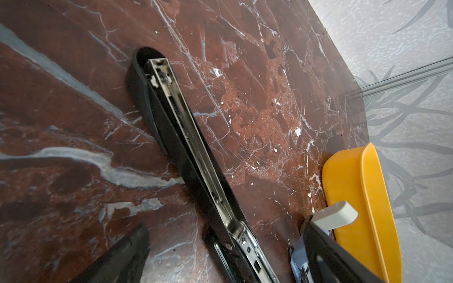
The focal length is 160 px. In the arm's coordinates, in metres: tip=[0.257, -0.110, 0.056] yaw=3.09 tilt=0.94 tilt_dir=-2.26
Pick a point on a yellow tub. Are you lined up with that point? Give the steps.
Yellow tub: at (353, 178)
Where the gripper would land if lowered straight down: (187, 219)
Error right in the image ≈ 0.255 m
Error up in the image ≈ 0.033 m
Image right, in the arm's axes = (cos(yaw), sin(yaw)) = (cos(3.09), sin(3.09)) = (-0.999, 0.052)
Image up, in the arm's axes = (-sin(yaw), cos(yaw)) = (-0.052, -0.999)
Move = error right × image right + error up × image up = 0.255 × (-0.999, 0.052) + 0.033 × (-0.052, -0.999) = (-0.256, -0.020) m
Goal = tip + move = (0.257, -0.110) + (-0.256, -0.020) = (0.001, -0.130) m
Length of the move = √((-0.256)² + (-0.020)²) = 0.257 m
Lined up (within 0.02 m)? 0.257 ≥ 0.02, so no
